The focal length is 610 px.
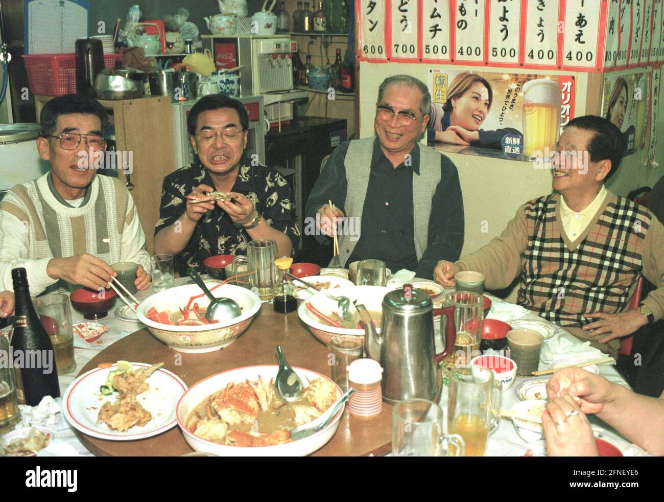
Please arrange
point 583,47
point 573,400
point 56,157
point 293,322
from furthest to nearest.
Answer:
point 583,47 > point 56,157 > point 293,322 > point 573,400

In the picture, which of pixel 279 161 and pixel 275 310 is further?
pixel 279 161

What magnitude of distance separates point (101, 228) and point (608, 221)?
6.95 feet

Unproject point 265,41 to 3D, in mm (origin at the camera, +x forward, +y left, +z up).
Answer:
(5109, 555, 1754)

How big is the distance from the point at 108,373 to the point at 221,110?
5.12 feet

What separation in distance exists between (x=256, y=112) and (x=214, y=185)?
211 centimetres

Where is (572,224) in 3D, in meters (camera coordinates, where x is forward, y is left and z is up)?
(2.56, -1.01, 0.11)

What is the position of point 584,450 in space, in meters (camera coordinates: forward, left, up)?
(1.20, -0.49, -0.39)

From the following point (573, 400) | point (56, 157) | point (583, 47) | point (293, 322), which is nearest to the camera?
point (573, 400)

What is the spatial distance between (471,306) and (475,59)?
1977mm

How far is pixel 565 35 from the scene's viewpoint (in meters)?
2.95

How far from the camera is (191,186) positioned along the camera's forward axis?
2955 millimetres

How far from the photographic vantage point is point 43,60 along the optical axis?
13.1ft

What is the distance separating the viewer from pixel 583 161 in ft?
8.04

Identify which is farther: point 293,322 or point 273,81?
point 273,81

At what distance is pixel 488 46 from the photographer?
126 inches

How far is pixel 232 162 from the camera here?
2.87 meters

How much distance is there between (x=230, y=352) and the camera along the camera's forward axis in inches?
69.5

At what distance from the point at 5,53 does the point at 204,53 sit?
65.9 inches

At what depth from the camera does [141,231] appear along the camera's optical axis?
272 centimetres

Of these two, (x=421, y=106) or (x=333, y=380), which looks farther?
(x=421, y=106)

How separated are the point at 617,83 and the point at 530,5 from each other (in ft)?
1.90
